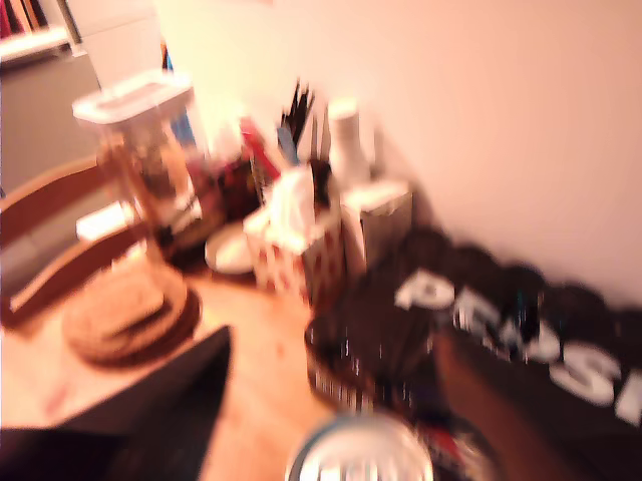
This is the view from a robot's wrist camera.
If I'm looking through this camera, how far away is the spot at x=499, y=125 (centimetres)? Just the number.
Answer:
52
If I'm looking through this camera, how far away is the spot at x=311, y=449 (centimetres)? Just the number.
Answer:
19
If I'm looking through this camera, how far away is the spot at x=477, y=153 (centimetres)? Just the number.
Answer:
55
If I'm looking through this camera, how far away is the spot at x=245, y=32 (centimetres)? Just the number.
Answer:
71
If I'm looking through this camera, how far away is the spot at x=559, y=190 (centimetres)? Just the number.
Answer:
51
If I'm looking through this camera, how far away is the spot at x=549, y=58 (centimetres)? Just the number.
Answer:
44
